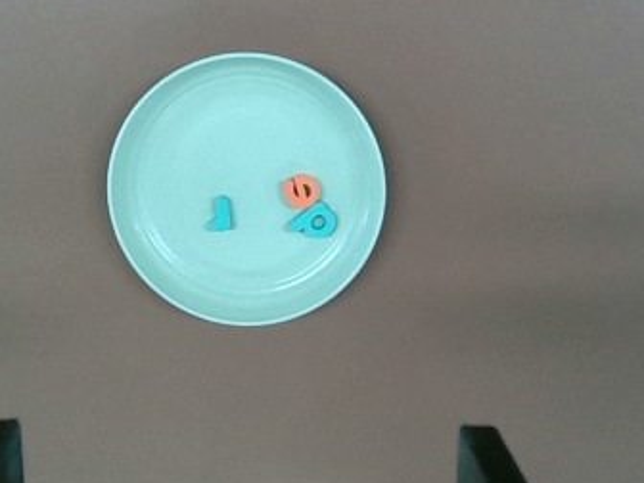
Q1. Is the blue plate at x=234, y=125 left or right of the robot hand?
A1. Left.

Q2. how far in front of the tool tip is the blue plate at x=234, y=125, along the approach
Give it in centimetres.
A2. 38.8 cm.

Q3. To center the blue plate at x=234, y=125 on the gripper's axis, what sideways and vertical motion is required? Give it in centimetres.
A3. 3.0 cm left, 4.9 cm up.

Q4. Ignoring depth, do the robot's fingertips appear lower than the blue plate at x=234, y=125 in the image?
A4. Yes.

